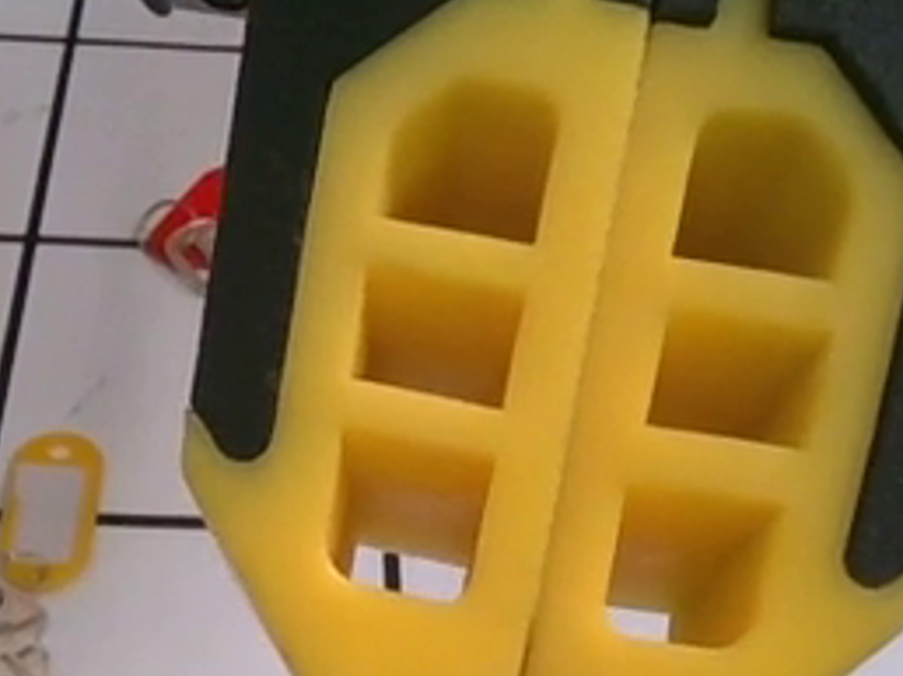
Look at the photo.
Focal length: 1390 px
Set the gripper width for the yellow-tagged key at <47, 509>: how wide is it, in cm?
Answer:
2.3 cm.
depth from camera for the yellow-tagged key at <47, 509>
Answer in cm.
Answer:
33.6 cm.
